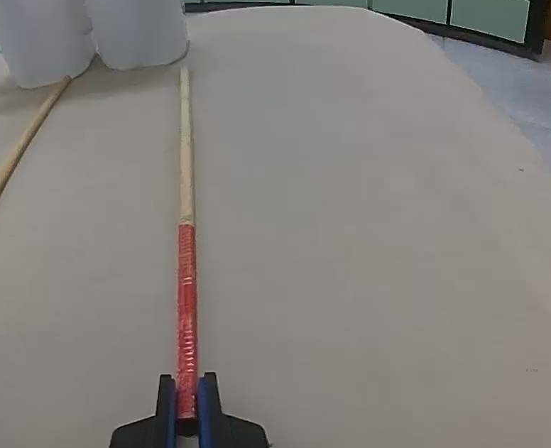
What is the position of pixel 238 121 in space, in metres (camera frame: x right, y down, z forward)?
(-0.018, -0.055, 0.229)

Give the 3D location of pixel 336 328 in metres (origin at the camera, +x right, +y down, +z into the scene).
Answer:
(0.020, 0.033, 0.137)

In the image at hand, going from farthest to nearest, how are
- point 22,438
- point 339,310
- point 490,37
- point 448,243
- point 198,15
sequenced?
point 490,37 → point 198,15 → point 448,243 → point 339,310 → point 22,438

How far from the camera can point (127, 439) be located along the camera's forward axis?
0.084 m

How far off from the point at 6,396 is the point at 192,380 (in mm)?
65

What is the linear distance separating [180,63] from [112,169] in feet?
0.417

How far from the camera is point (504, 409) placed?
0.374 ft

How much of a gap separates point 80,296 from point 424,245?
132 mm

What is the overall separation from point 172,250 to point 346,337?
7.2cm

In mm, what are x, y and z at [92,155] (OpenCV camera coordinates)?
(-94, -38, 214)

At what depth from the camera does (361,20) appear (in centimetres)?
36.1

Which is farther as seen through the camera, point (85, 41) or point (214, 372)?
point (85, 41)

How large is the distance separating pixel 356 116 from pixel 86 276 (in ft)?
0.527

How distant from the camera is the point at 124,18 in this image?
264 mm

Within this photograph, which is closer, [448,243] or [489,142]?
[448,243]

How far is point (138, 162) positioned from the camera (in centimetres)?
20.6

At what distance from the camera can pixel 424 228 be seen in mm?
169

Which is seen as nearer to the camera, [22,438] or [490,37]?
[22,438]

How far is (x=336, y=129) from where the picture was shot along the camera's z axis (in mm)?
221

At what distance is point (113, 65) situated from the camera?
0.962 feet

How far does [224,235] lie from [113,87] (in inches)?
6.64

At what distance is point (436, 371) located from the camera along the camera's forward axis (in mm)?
125

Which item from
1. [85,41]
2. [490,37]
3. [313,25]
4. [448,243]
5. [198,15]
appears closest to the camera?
[448,243]
